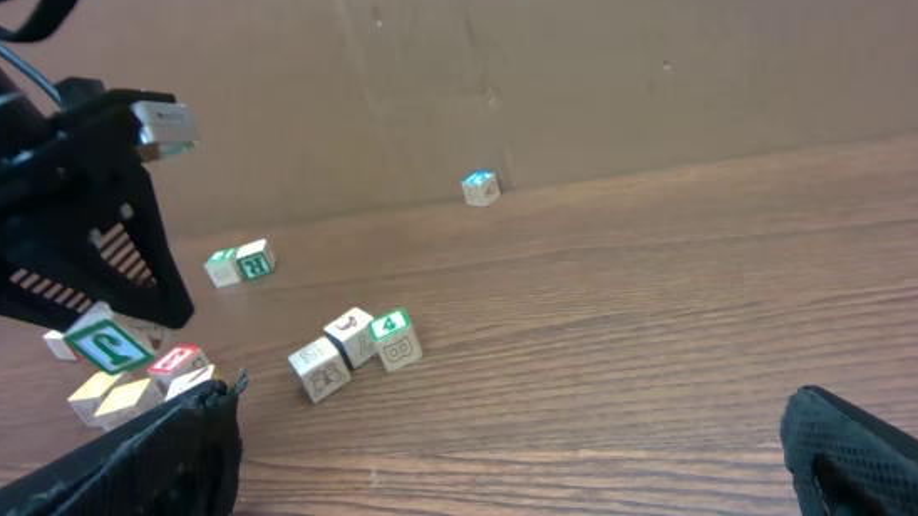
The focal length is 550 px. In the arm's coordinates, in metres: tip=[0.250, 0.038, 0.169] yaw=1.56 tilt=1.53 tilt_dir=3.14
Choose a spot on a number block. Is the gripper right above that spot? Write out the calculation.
Number block: pixel (392, 332)
Spot straight below the gripper: below the picture
Error right in the picture ≈ -0.137 m
Error up in the picture ≈ 0.244 m
Picture right, in the arm's axes = (cos(yaw), sin(yaw)) = (cos(1.56), sin(1.56)) = (0.011, 1.000)
Picture up, in the arm's axes = (-sin(yaw), cos(yaw)) = (-1.000, 0.011)
Move = error right × picture right + error up × picture up = -0.137 × (0.011, 1.000) + 0.244 × (-1.000, 0.011) = (-0.246, -0.134) m
Target = tip + move = (0.250, 0.038) + (-0.246, -0.134) = (0.004, -0.096) m
Length of the move = √((-0.246)² + (-0.134)²) = 0.280 m
Lined up (within 0.02 m)? 0.280 ≥ 0.02, so no
